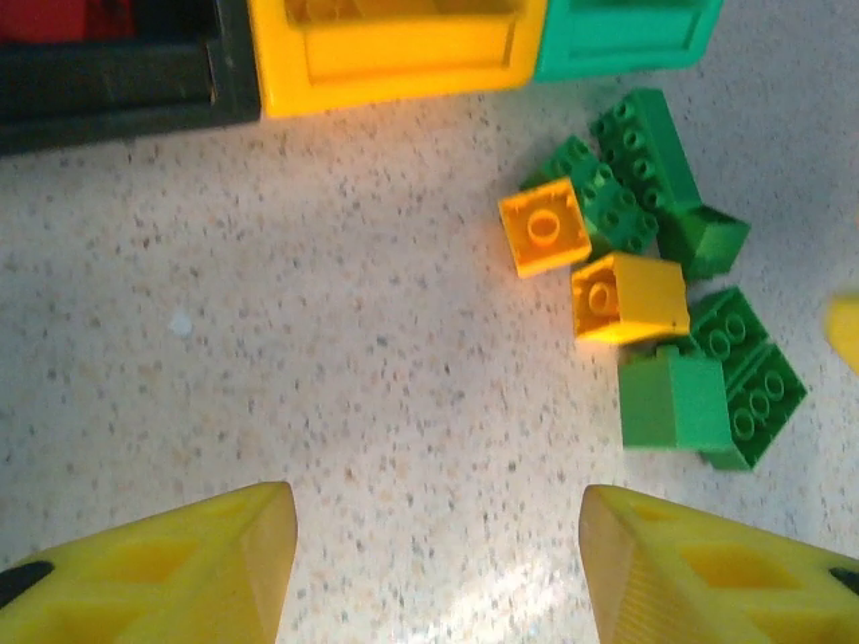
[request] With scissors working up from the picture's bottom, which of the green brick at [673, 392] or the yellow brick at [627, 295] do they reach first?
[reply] the green brick
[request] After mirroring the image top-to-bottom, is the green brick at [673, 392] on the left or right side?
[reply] right
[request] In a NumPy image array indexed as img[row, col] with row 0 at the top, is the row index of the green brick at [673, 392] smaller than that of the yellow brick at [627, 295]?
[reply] no
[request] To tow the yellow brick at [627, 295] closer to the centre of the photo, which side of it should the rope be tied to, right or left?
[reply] left
